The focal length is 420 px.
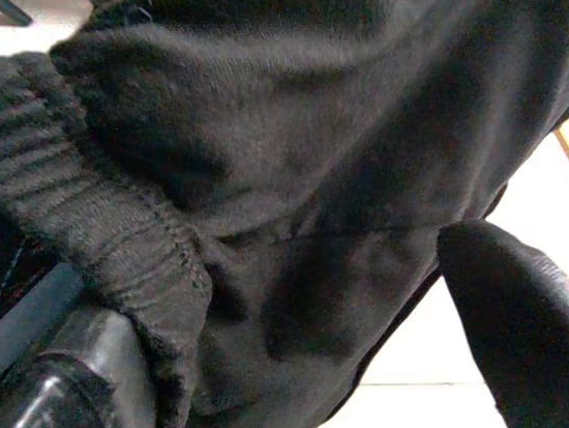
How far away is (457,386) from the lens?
0.54m

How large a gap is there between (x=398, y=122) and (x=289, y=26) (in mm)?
49

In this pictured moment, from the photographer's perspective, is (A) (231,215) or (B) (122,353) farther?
(A) (231,215)

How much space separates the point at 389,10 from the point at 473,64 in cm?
4.2

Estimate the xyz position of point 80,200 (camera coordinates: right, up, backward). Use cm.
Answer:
(-3.3, 0.2, -6.8)

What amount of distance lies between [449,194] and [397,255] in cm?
2.5

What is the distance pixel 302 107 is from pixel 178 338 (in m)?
0.05

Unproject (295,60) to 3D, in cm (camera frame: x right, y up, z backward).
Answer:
(0.2, 2.8, -7.5)

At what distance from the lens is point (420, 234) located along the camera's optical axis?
13.0cm

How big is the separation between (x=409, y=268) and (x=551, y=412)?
70 millimetres

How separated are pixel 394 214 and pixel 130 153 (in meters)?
0.08

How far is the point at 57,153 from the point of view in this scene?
0.07 meters

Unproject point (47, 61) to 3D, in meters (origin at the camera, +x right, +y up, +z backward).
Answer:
(-0.037, 0.024, -0.065)

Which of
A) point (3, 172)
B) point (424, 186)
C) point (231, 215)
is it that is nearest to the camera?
point (3, 172)

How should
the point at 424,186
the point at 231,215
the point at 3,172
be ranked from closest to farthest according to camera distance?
the point at 3,172, the point at 231,215, the point at 424,186

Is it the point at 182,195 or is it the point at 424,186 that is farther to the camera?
the point at 424,186

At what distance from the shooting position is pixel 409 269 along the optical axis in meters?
0.13

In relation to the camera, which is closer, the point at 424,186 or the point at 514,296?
the point at 514,296

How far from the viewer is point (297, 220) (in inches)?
4.42

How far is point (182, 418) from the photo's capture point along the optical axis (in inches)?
2.98

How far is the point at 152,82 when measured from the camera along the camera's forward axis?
0.07 m

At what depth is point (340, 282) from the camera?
12.6cm

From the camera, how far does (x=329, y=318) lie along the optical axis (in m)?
0.13
